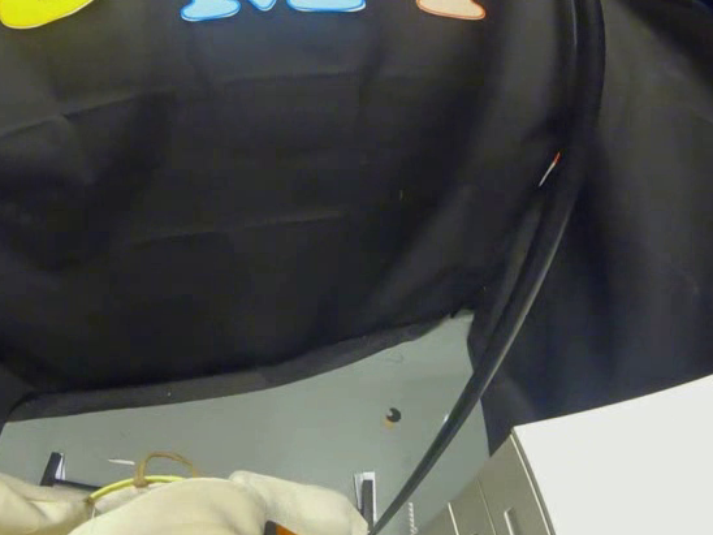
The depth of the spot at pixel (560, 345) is 98.3 cm.
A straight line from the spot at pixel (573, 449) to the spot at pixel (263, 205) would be 75.3 cm long.
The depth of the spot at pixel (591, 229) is 82.4 cm.
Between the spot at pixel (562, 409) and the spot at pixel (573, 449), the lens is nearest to the spot at pixel (573, 449).
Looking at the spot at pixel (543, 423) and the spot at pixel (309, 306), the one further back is the spot at pixel (309, 306).
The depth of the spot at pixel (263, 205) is 86.7 cm.
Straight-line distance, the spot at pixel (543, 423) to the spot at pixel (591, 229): 58.7 cm.
